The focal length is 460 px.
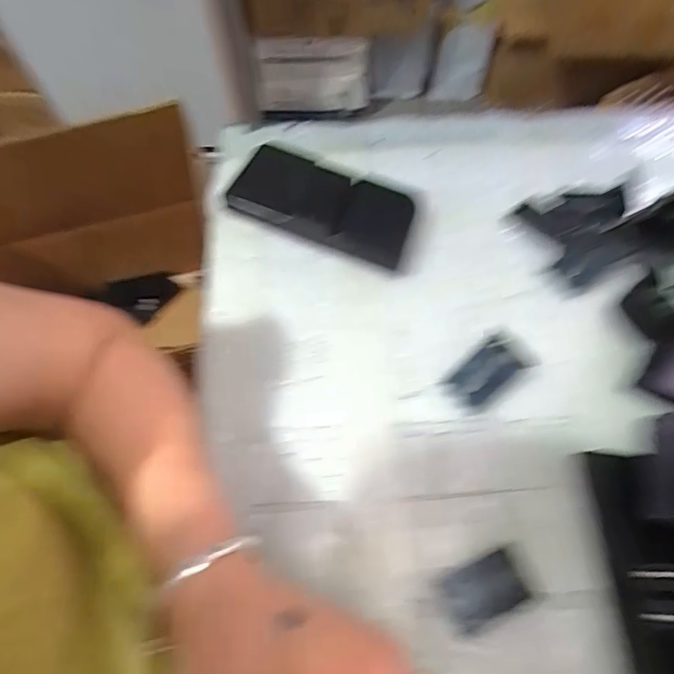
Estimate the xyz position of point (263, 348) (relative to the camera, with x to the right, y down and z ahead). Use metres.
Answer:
(-0.057, 0.009, 0.353)

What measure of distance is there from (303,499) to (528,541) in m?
0.148

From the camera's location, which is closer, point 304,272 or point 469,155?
point 304,272

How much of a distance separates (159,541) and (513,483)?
0.737ft

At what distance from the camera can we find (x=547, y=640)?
0.274 m

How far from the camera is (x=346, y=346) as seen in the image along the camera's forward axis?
13.97 inches

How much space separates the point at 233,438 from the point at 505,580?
19.9 cm

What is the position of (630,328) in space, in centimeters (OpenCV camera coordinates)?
(22.5, -0.6, 34.9)

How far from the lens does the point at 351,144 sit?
442 mm

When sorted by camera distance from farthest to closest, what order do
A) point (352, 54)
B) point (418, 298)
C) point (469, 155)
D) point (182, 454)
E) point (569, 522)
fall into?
point (352, 54) > point (469, 155) > point (418, 298) > point (569, 522) > point (182, 454)

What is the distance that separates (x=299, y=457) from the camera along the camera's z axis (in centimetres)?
31.9

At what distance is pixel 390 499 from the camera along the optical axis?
0.309 m

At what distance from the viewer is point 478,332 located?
36.2 centimetres

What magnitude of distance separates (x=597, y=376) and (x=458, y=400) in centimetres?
10.8

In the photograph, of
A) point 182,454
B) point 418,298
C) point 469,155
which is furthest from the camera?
point 469,155

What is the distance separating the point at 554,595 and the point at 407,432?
0.431 ft

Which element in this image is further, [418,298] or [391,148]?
[391,148]

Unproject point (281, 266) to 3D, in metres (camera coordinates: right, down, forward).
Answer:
(-0.047, -0.060, 0.385)

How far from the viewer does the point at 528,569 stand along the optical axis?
0.288 meters

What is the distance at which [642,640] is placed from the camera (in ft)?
0.857

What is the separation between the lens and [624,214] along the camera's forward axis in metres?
0.387

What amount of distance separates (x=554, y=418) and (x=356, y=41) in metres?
1.313

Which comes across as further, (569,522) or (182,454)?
(569,522)
